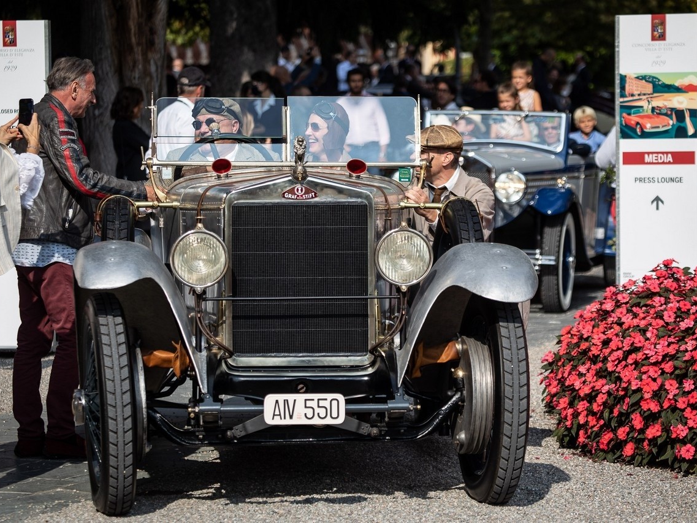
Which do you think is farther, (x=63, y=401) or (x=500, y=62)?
(x=500, y=62)

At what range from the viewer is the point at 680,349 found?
10196 millimetres

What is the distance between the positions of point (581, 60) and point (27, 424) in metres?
37.3

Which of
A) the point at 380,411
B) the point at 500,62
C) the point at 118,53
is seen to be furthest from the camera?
the point at 500,62

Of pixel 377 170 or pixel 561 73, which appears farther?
pixel 561 73

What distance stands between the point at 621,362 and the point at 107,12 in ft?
40.8

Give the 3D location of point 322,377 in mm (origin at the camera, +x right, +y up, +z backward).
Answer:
(-110, -487, -8992)

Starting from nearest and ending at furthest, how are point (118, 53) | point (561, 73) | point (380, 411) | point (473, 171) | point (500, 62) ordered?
point (380, 411) < point (473, 171) < point (118, 53) < point (561, 73) < point (500, 62)

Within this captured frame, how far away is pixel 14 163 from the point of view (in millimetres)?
10159

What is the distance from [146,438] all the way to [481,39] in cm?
3346

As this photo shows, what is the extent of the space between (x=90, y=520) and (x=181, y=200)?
1899 mm

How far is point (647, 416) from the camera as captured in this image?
10.2 metres

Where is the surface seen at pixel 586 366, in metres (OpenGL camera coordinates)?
(1.21, -0.53, -10.89)

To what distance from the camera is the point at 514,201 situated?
18666mm

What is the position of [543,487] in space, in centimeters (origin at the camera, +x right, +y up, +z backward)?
(88, -102, -972)

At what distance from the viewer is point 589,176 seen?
21199 millimetres

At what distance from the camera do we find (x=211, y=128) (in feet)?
37.4

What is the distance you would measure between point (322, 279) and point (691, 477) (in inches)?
79.7

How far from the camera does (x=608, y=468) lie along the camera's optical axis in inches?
408

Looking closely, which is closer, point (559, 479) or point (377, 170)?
point (559, 479)

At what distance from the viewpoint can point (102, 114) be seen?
876 inches

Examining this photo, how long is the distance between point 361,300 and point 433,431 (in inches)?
27.3

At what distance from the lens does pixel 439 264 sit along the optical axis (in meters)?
9.31
